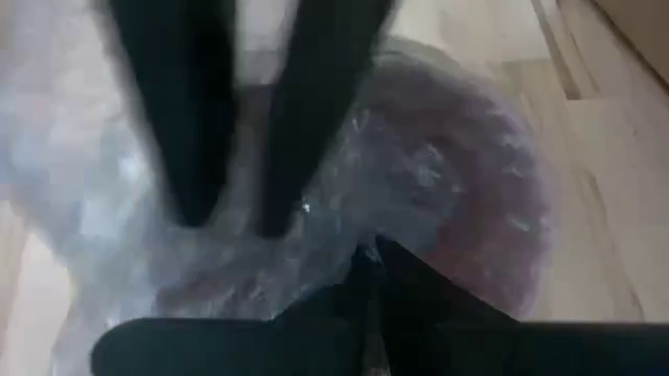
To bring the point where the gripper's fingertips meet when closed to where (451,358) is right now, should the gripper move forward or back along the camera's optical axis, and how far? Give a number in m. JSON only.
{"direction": "back", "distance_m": 0.060}

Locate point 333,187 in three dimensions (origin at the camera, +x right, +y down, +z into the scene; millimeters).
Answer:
(0, -1, 128)

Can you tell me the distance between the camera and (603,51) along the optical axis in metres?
0.212

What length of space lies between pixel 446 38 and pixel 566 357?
215 millimetres

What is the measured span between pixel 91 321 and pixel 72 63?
150 millimetres

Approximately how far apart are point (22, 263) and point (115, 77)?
4.29 inches

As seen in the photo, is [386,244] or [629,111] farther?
[629,111]

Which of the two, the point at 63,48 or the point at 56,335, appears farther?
the point at 63,48

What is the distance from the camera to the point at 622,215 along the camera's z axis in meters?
0.178

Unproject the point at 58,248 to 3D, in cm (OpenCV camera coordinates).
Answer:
(-13.7, 2.9, 16.5)

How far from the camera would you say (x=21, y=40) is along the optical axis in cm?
20.4

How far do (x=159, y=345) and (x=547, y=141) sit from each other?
213 mm

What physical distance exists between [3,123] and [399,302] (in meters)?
0.235

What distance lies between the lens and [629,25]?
0.675 feet

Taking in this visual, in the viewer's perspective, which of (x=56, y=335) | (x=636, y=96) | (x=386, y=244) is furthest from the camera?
(x=636, y=96)

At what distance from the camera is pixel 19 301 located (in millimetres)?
158

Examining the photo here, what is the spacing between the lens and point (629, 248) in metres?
0.172

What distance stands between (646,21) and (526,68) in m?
0.070

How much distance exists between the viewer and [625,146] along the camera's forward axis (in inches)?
7.51

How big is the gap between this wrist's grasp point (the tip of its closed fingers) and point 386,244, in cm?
1.5

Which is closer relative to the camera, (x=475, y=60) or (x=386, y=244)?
(x=386, y=244)

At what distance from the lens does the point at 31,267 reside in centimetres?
16.3

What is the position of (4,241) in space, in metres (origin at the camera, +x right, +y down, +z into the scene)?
(-0.164, 0.026, 0.167)

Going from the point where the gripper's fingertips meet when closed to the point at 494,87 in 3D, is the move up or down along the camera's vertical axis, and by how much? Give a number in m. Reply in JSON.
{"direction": "up", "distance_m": 0.080}

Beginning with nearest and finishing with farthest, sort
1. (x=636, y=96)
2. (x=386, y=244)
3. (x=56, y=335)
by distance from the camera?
(x=386, y=244), (x=56, y=335), (x=636, y=96)

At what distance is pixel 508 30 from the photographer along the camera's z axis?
0.705 feet

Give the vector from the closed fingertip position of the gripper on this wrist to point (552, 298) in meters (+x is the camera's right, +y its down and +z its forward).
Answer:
(0.095, 0.035, 0.054)
